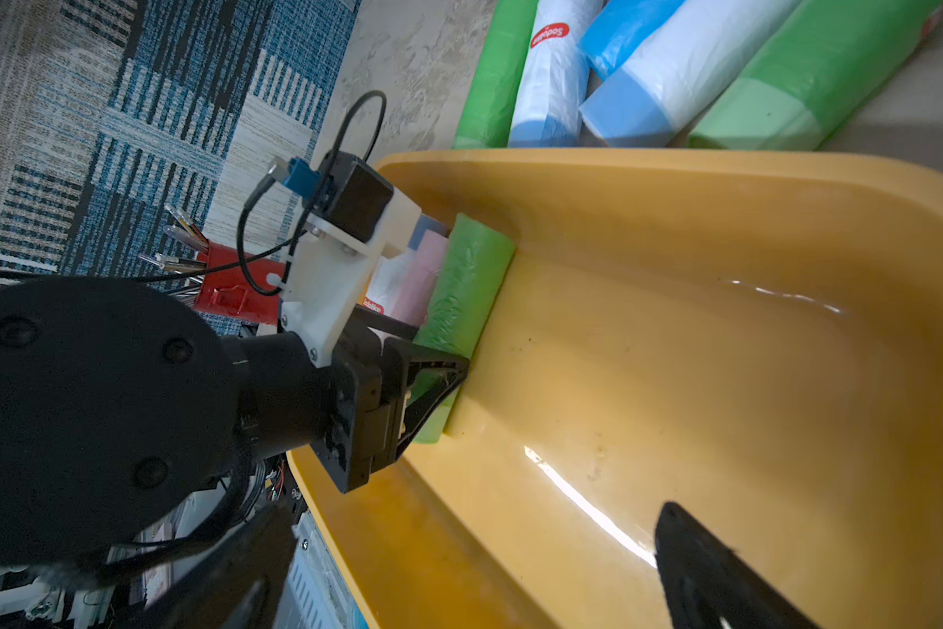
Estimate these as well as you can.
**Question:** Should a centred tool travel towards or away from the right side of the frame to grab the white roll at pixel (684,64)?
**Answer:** Towards

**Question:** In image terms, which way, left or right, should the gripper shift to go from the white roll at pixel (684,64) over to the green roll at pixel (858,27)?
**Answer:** Right

